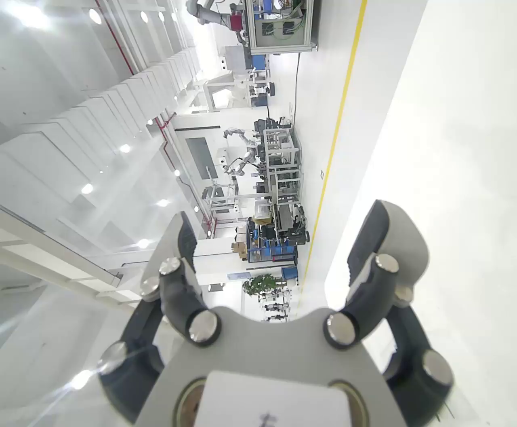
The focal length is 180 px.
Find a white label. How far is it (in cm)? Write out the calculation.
Location: (234, 399)
Edges: (201, 399), (347, 399)
Span in the image = 347 - 201 = 146 px
True span ≈ 3.4 cm
Distance from the camera = focal length * true span / span in the image = 180 * 3.4 / 146 = 4.2 cm
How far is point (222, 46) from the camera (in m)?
5.093
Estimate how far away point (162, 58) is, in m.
4.487
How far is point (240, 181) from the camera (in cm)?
539.0
